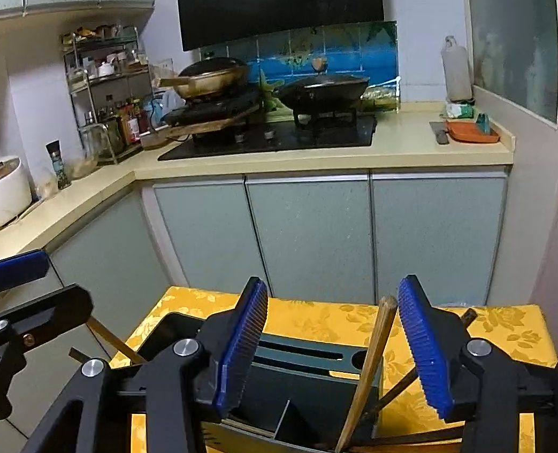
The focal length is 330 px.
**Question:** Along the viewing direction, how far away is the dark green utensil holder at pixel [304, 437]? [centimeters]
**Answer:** 27.5

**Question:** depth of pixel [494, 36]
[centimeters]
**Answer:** 72.5

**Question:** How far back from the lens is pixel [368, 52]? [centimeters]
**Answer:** 115.7

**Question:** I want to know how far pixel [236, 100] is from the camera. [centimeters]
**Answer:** 108.8

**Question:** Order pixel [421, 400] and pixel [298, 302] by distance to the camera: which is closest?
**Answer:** pixel [421, 400]

